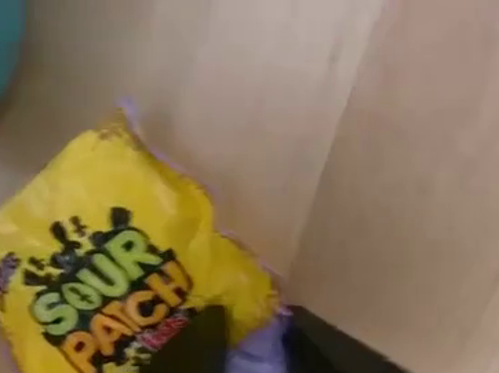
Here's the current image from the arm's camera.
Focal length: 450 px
With the gripper at the image centre, which of its sides is more likely to bump the yellow Sour Patch packet at (101, 256), left or right? left
To grab the yellow Sour Patch packet at (101, 256), should the gripper move toward the right or left side of the image? left
